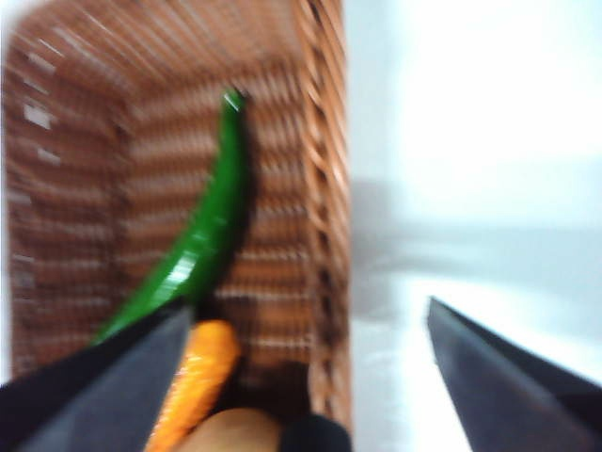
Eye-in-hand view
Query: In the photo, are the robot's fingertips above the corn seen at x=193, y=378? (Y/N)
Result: Y.
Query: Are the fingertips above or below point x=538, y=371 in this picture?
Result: Above.
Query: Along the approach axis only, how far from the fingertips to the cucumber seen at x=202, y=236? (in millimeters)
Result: Approx. 64 millimeters.
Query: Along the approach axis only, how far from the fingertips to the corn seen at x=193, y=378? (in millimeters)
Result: Approx. 25 millimeters.
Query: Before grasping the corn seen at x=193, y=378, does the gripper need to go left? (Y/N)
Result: Y.
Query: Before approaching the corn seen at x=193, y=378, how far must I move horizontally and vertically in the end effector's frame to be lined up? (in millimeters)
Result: Left: 47 millimeters / down: 50 millimeters.
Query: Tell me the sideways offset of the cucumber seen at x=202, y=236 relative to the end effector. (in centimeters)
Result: Left: 4.8 centimeters.
